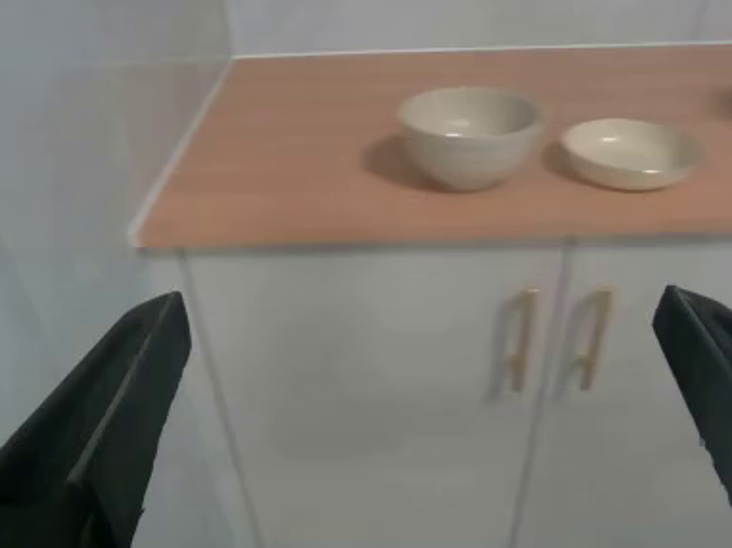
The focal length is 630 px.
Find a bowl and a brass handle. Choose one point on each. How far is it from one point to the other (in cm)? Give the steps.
Bowl: pixel (468, 150), depth ≈ 56.8 cm
Brass handle: pixel (604, 296), depth ≈ 64.5 cm
Gap across the image ≈ 19.7 cm
Depth gap = 64.5 − 56.8 = 7.7 cm
Distance = √(gap across the image² + depth gap²) = √(19.7² + 7.7²) = 21.2 cm
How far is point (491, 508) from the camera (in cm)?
91.1
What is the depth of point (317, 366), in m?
0.699
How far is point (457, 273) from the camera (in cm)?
61.6
